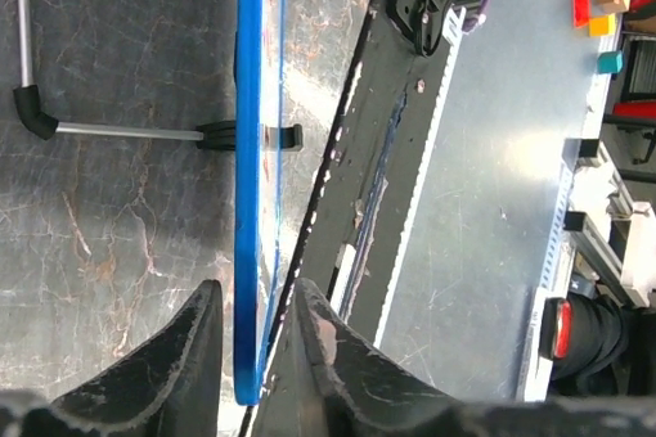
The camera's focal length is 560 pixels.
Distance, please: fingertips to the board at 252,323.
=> It's 0.014 m.
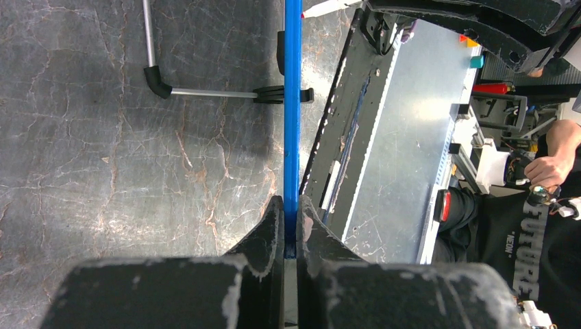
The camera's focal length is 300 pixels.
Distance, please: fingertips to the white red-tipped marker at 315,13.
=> It's 0.158 m.
